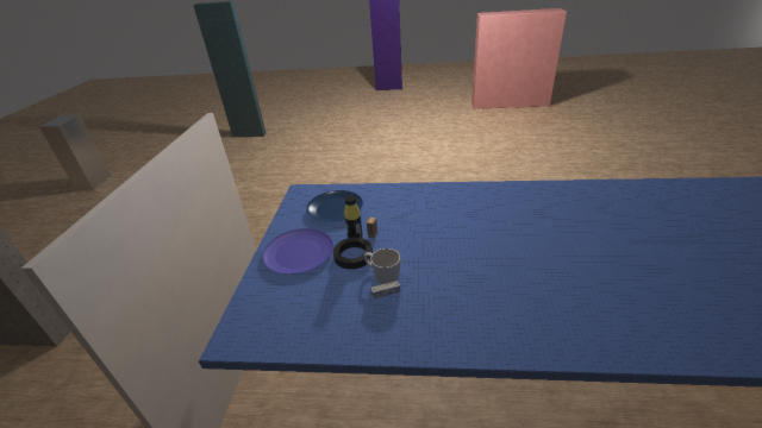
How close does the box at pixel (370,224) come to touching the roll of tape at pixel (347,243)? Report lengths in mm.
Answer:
about 36 mm
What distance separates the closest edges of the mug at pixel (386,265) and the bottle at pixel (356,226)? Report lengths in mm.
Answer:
about 110 mm
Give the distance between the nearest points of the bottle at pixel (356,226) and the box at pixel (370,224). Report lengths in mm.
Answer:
about 15 mm
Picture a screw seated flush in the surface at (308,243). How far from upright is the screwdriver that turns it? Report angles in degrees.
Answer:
about 2°
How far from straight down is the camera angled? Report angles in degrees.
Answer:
about 56°
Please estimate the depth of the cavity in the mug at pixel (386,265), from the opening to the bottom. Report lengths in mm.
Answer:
about 62 mm
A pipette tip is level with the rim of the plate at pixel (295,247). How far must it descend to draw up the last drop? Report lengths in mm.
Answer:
about 12 mm
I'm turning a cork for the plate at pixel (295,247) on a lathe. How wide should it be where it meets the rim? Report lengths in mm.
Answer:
about 199 mm
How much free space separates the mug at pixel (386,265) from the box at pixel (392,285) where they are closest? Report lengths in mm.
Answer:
about 14 mm
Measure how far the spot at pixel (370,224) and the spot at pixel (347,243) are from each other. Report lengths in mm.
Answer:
about 88 mm
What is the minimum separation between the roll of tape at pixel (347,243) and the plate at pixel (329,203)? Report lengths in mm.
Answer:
about 106 mm
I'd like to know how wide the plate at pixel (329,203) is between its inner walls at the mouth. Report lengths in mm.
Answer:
about 183 mm
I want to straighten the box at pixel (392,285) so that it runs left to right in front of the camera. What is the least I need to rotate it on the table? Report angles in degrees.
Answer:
about 16°
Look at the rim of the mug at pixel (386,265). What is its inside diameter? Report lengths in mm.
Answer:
about 72 mm
